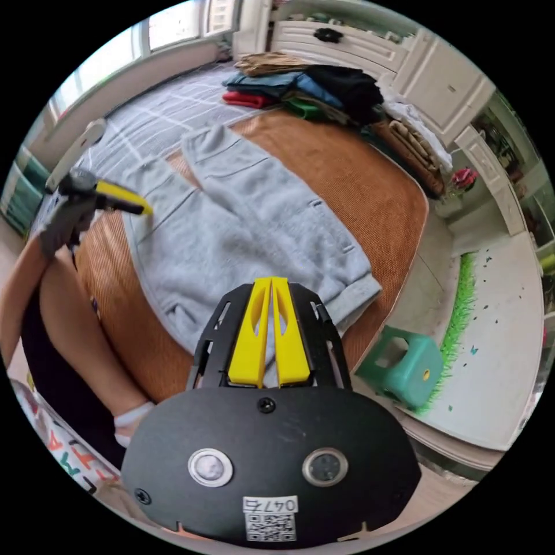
Input: how far apart the spot at <258, 155> and the spot at <136, 222>
Measure in inches. Return JSON.
Output: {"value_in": 12.5}
Input: Could you check which is nearer to the camera, the spot at <152, 336> or the spot at <136, 222>? Return JSON.
Output: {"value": "spot at <152, 336>"}
Input: Give me the direct distance from the spot at <267, 178> to the spot at <182, 276>. Measure in inches. Return JSON.
Output: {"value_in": 9.9}
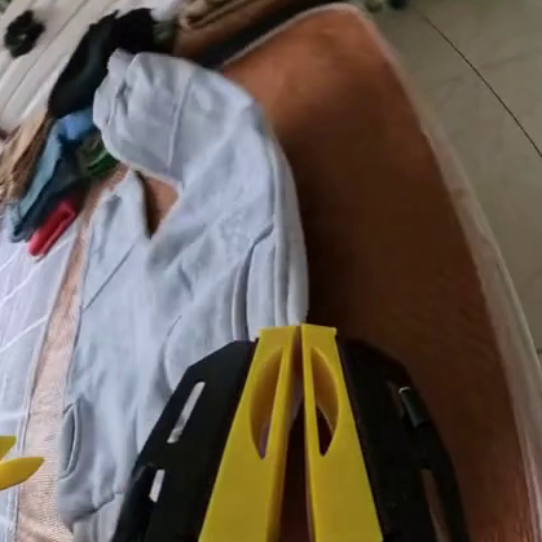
Input: how far apart the spot at <432, 379> and the spot at <130, 378>
Measure in inches. Return JSON.
Output: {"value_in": 11.7}
Input: Could you check which is nearer to the camera, the spot at <115, 299> or the spot at <322, 199>? Return JSON.
Output: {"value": "spot at <322, 199>"}
Input: Give me the direct distance from the spot at <322, 199> to the spot at <528, 463>. Measure in inches. Return JSON.
Output: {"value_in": 10.1}
